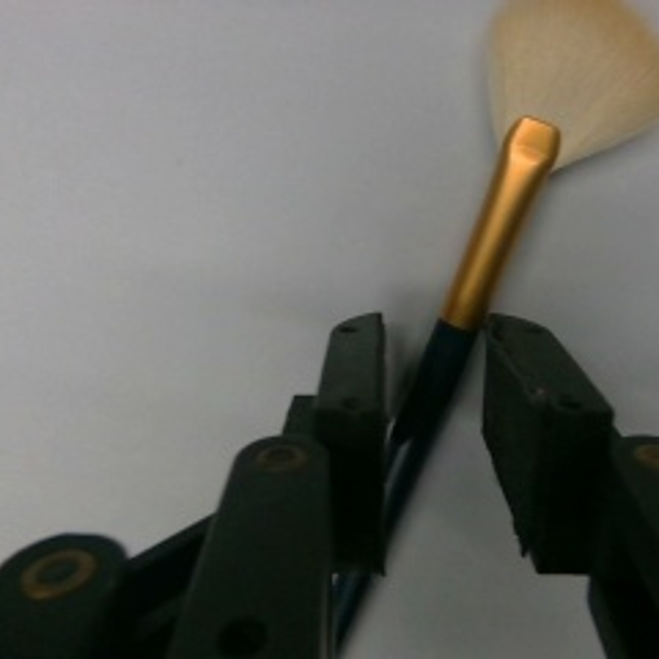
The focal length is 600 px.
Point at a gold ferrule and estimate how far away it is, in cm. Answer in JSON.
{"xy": [528, 157], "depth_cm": 9.5}
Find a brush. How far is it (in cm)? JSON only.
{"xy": [580, 72], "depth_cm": 9.3}
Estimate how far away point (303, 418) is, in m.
0.08
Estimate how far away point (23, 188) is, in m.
0.11
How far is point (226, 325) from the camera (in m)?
0.11
